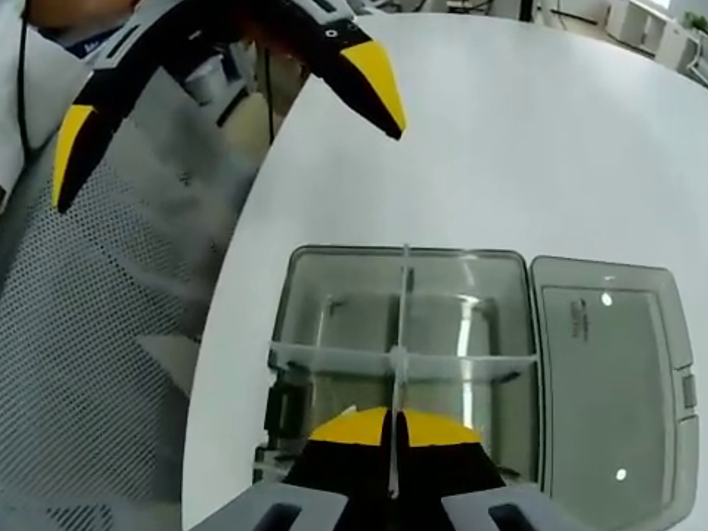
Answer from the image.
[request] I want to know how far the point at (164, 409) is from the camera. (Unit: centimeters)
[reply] Approx. 17.7 cm.
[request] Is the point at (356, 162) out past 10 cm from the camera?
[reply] Yes.
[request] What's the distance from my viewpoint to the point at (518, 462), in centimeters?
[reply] Approx. 10.7 cm.
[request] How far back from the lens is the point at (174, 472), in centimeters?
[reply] Approx. 16.2 cm.
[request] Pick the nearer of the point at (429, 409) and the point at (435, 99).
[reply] The point at (429, 409).
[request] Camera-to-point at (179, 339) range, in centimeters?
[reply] Approx. 20.6 cm.
